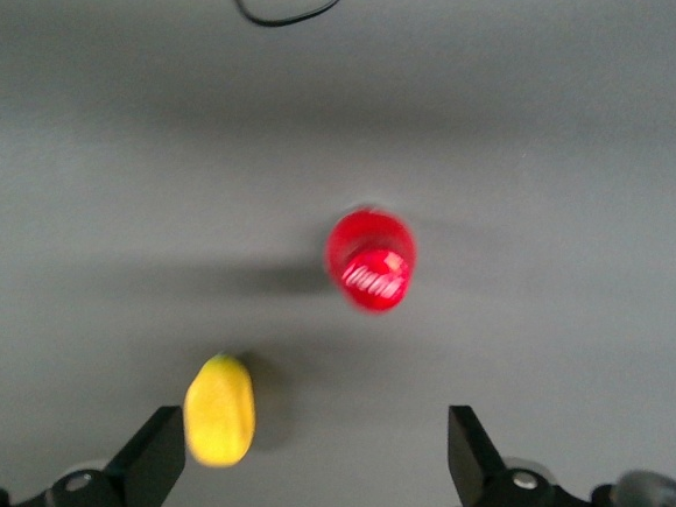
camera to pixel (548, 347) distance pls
Around 0.360 metres.
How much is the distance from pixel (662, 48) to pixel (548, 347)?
Around 0.237 metres.
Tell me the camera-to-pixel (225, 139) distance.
Around 0.340 metres.
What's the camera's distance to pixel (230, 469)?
Around 0.380 metres.
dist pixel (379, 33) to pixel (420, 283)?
Around 0.189 metres.
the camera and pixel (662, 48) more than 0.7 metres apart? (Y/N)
N.
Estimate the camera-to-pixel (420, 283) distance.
Around 0.354 metres.
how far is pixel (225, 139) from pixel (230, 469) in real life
Around 0.274 metres.
